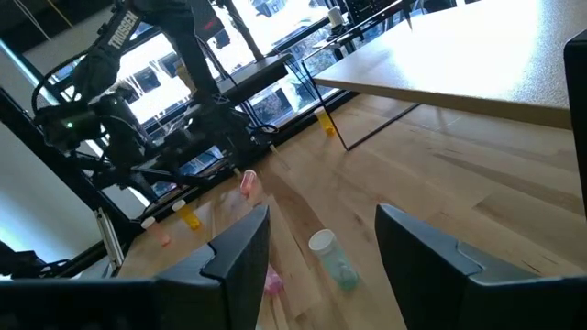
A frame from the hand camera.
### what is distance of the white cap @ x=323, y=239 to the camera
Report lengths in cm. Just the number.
28.5

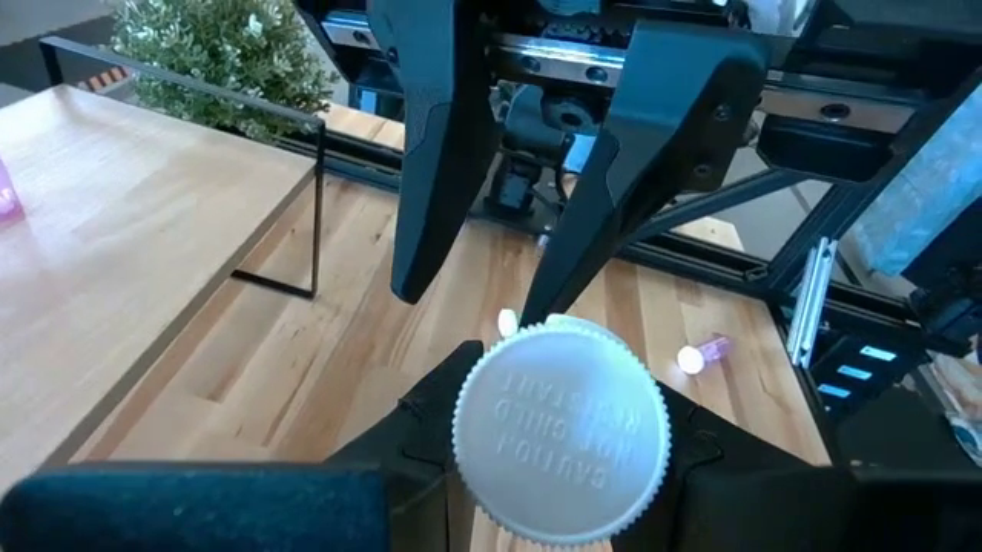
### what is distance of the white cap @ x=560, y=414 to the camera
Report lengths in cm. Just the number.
6.3

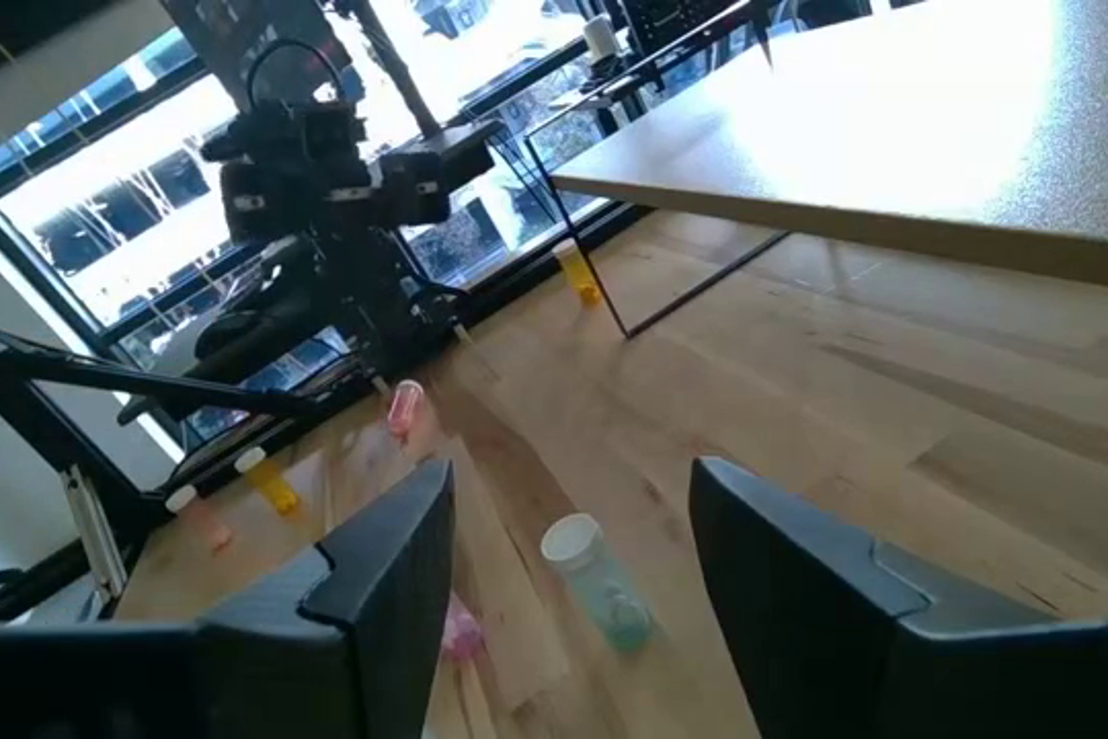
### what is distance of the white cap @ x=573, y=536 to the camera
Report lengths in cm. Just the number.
28.5

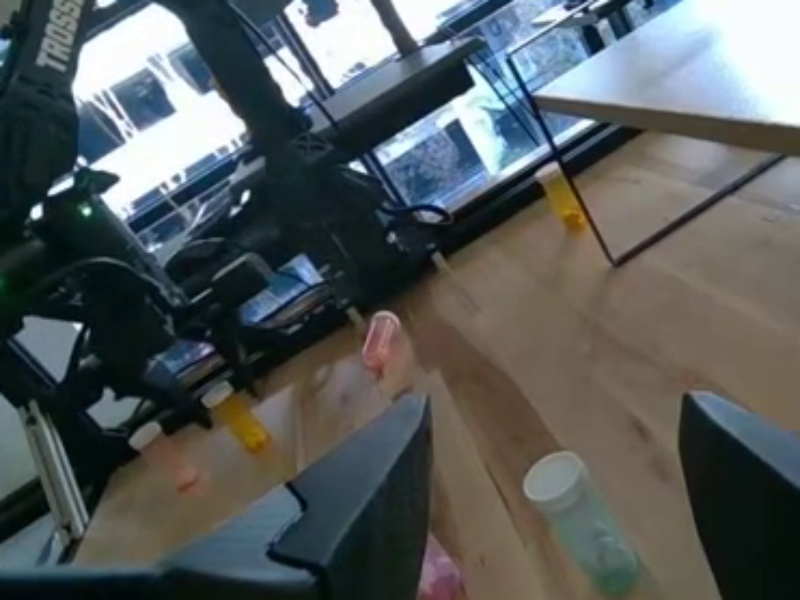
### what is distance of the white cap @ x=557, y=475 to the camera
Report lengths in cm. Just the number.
28.5

